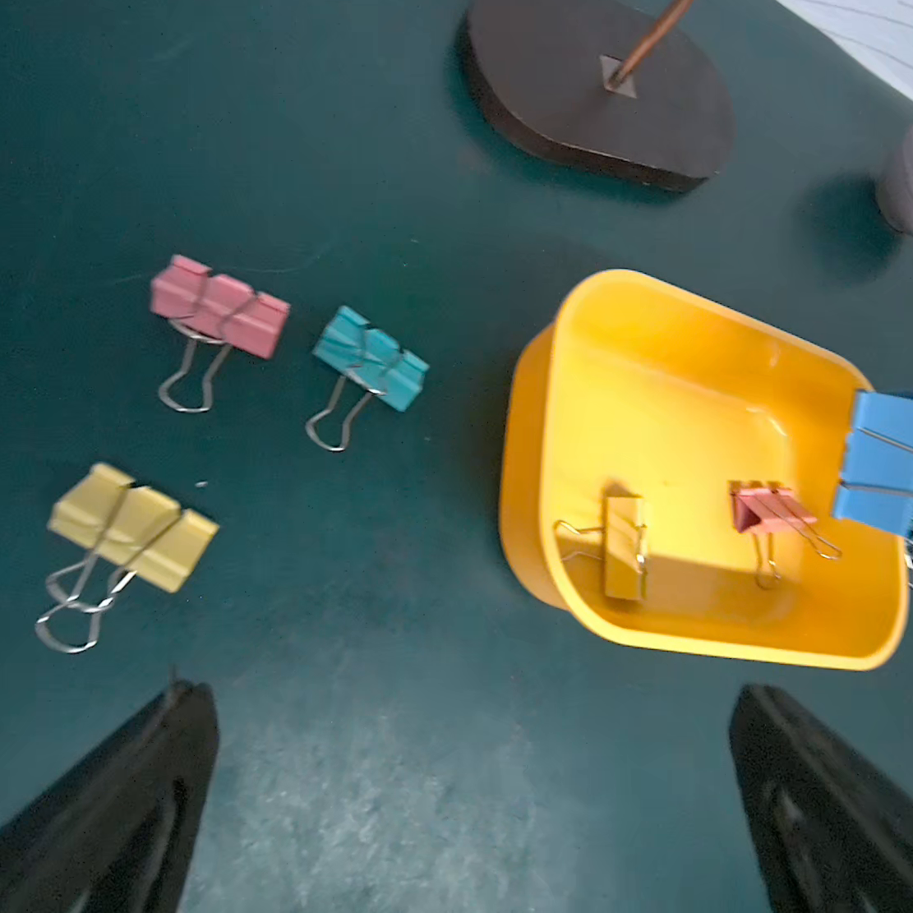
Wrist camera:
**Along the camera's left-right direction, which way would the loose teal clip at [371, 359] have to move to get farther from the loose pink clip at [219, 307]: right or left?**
right

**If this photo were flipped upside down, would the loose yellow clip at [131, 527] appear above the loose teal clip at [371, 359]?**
yes

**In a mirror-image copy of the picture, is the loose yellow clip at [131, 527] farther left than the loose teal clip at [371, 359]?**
no

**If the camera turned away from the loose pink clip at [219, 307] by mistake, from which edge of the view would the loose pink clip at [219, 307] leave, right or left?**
left

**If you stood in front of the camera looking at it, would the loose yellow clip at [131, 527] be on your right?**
yes

